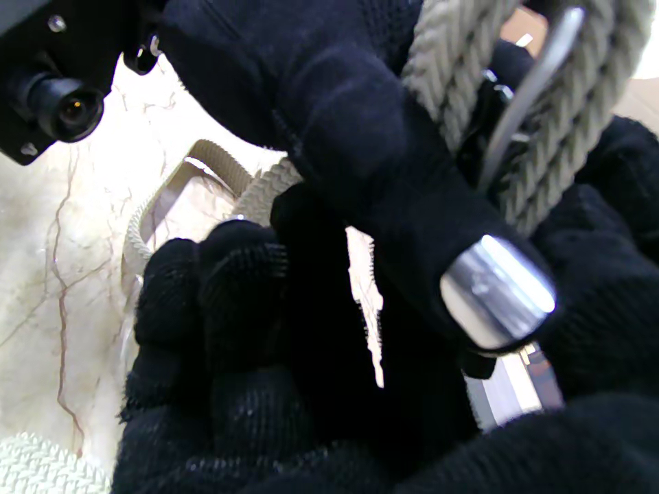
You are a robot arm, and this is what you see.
Operator: Give an estimate of the distance between the surface at <128, 76> and the surface at <58, 401>.
Robot: 286 millimetres or so.
Operator: What's the z-distance of the surface at <128, 76> from the camera?
Robot: About 342 millimetres from the camera.
Operator: Which one is closer up, the surface at <178, 88> or the surface at <161, 277>?
Robot: The surface at <161, 277>.
